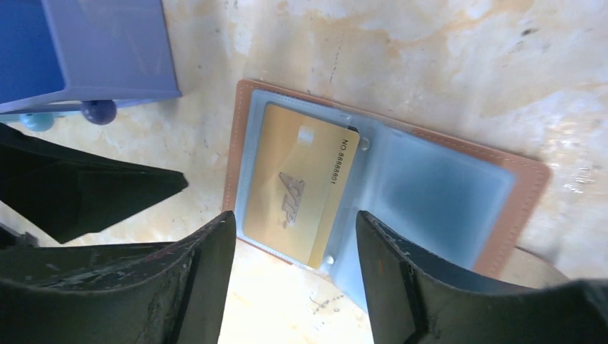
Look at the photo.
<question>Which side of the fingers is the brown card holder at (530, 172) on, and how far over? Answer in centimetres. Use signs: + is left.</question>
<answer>-10.4</answer>
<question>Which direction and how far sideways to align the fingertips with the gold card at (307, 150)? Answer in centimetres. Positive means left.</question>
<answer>-0.6</answer>
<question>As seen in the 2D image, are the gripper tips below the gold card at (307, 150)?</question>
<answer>yes</answer>
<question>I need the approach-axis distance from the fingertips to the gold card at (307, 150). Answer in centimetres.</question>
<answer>3.6</answer>
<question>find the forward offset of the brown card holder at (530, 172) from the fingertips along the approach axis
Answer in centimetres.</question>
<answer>0.7</answer>
